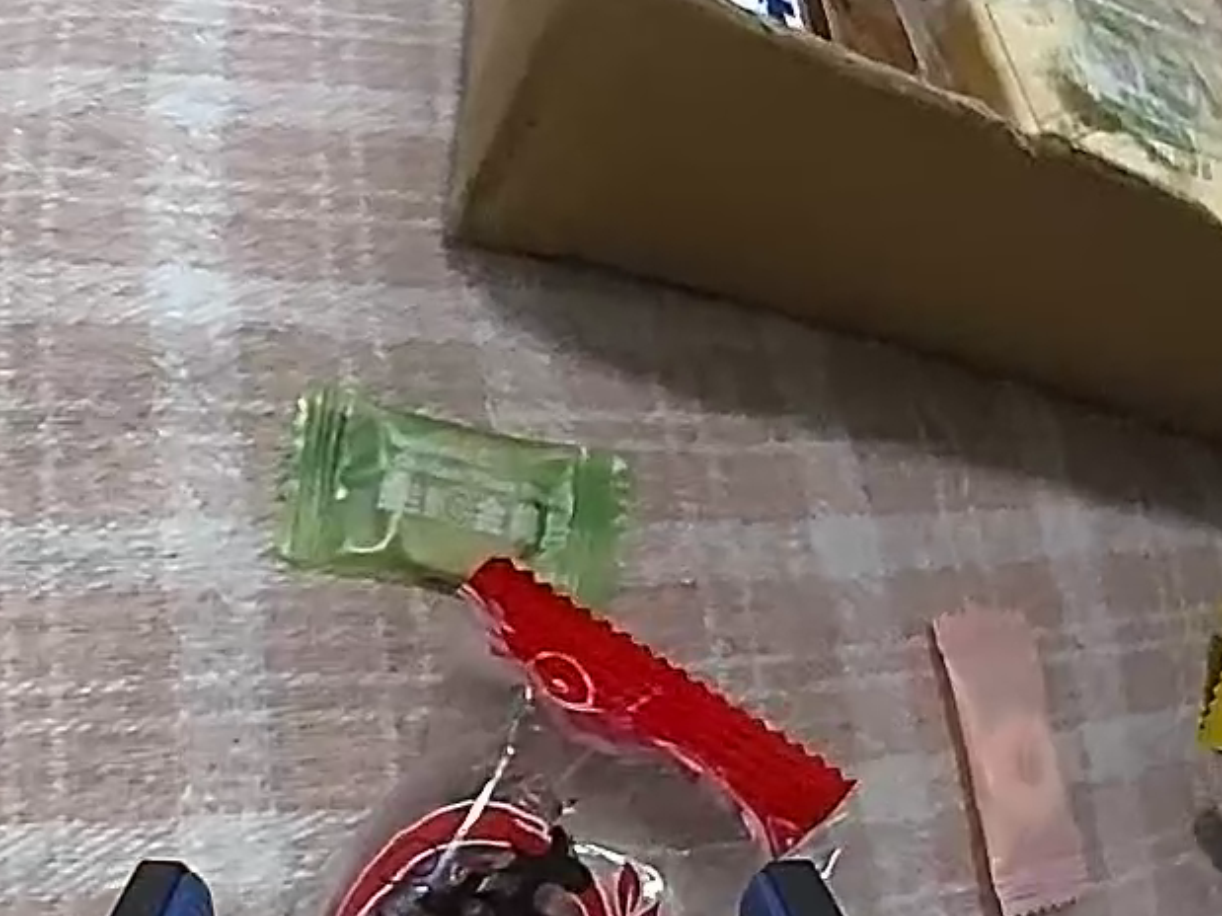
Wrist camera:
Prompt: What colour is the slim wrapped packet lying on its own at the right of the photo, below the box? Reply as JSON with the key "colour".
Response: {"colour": "pink"}

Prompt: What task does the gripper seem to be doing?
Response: Picking up wrapped snacks

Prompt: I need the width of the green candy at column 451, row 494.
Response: The green candy at column 451, row 494: about 0.9 in.

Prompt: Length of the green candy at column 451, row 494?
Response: 2.0 in, roughly.

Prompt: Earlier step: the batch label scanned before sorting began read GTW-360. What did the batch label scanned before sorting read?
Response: The batch label read GTW-360.

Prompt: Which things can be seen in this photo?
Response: There are several wrapped snacks or sweets, a cardboard box with items in it, a checked cloth and the tips of a gripper.

